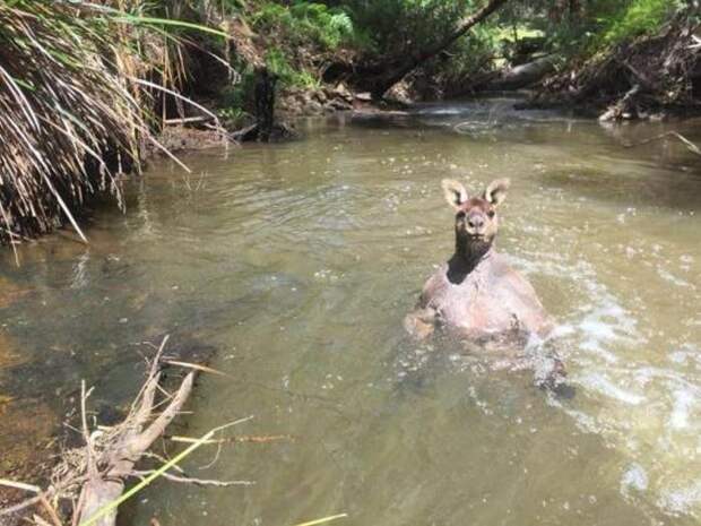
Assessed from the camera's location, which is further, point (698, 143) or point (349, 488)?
point (698, 143)

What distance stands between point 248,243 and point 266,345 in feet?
7.52

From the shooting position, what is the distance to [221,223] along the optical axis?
7359mm

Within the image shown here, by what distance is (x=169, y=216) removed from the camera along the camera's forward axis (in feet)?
24.7

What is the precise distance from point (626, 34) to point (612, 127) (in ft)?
9.52

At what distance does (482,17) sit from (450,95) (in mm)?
4871

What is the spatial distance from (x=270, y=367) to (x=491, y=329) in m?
1.36

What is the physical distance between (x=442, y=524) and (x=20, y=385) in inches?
96.7

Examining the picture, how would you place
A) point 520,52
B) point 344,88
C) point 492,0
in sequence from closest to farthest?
point 492,0, point 344,88, point 520,52

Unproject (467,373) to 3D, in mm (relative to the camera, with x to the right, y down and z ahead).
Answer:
(675, 639, 4133)

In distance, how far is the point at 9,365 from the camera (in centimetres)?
419

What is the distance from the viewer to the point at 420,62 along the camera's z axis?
1731cm

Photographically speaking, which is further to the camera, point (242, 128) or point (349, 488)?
point (242, 128)

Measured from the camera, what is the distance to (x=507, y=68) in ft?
70.3

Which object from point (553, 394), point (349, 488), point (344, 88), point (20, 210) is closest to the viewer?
point (349, 488)

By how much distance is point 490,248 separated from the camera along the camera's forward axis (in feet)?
15.0

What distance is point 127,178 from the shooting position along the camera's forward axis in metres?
9.05

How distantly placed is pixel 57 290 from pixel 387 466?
3.29m

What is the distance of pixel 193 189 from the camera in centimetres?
870

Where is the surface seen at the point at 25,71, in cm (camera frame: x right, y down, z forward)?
(-238, -140, 526)

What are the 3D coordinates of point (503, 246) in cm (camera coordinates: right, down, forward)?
(143, -16, 669)

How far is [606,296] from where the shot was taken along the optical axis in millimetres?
5348

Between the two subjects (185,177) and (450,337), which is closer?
(450,337)
